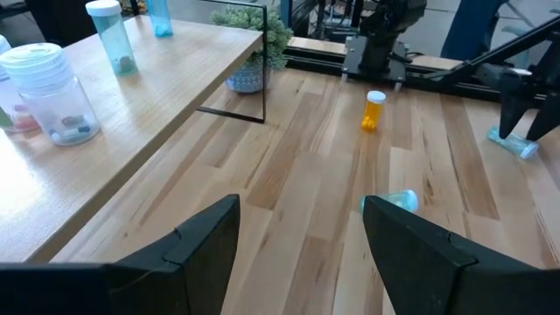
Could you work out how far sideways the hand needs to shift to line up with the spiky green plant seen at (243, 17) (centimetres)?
7.3 cm to the left.
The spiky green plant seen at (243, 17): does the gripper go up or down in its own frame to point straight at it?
Go up.
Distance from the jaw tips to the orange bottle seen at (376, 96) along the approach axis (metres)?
Estimated 0.340 m.
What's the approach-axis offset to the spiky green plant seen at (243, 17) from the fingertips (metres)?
Close to 0.409 m.
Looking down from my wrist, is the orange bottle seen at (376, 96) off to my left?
No.
